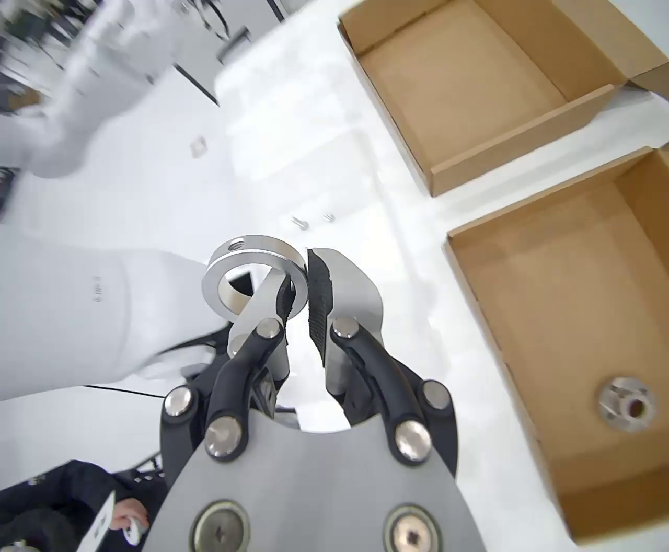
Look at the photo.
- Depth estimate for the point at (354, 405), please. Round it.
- Approximately 8 centimeters.
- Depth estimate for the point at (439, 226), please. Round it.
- Approximately 33 centimeters.
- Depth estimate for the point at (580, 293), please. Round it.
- Approximately 26 centimeters.
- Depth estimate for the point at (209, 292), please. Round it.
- Approximately 13 centimeters.
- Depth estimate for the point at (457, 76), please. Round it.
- Approximately 34 centimeters.
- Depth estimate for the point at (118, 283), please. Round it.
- Approximately 36 centimeters.
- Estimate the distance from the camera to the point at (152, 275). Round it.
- Approximately 40 centimeters.
